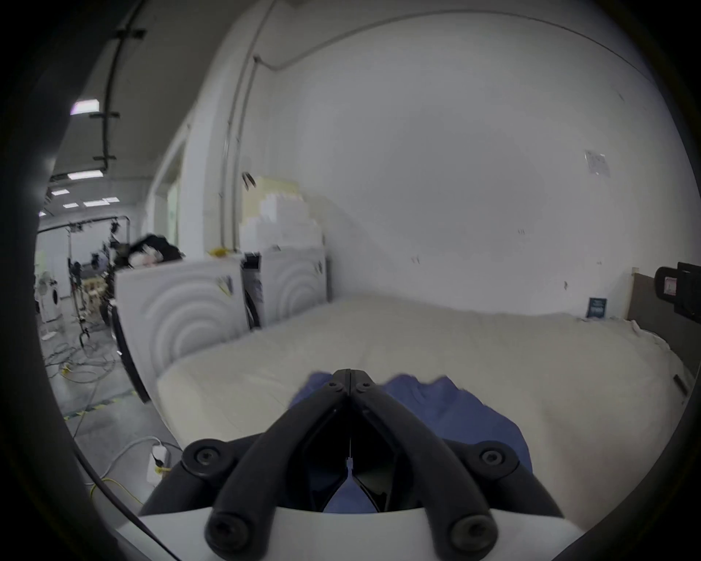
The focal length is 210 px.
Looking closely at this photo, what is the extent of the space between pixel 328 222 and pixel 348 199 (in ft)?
0.794

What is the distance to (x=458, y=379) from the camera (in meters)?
0.469

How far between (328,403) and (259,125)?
2444 millimetres

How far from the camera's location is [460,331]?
0.757 m

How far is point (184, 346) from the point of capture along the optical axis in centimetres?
60.1

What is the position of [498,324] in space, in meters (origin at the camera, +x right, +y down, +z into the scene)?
(0.675, 0.198, 0.783)

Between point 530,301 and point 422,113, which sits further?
point 422,113

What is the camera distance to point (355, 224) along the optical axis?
139.8 cm

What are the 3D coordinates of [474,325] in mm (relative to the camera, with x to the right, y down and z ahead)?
(548, 197, 800)

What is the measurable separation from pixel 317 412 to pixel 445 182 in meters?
1.297

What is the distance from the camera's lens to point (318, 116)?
138.6 cm

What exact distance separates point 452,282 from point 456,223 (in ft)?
1.133

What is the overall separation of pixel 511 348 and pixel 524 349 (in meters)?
0.056

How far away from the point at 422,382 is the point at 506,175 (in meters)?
1.168

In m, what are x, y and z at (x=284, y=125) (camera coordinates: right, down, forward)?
(-0.655, -1.528, 1.590)

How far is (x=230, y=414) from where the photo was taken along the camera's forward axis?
0.351m

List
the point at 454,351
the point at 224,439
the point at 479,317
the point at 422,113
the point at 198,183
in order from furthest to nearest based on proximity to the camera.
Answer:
1. the point at 198,183
2. the point at 422,113
3. the point at 479,317
4. the point at 454,351
5. the point at 224,439

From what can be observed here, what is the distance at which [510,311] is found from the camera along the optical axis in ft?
3.171

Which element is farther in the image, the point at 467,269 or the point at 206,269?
the point at 467,269

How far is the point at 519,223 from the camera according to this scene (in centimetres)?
87.3

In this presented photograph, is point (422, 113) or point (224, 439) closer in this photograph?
point (224, 439)

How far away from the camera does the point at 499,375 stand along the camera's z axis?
0.445m

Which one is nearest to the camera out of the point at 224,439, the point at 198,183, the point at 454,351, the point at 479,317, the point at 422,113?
the point at 224,439
